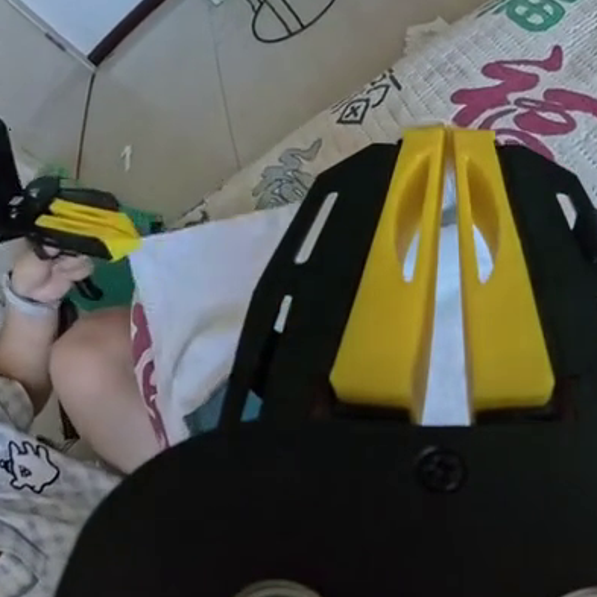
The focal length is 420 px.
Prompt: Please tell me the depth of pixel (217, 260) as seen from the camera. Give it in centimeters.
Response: 38.0 cm

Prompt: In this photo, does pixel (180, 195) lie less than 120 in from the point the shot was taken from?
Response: Yes

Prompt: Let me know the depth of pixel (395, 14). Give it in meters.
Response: 0.968 m

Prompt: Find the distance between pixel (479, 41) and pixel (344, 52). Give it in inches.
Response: 35.3 in

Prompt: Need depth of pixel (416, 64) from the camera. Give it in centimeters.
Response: 31.9 cm

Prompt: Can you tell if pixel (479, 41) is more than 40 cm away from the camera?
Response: No

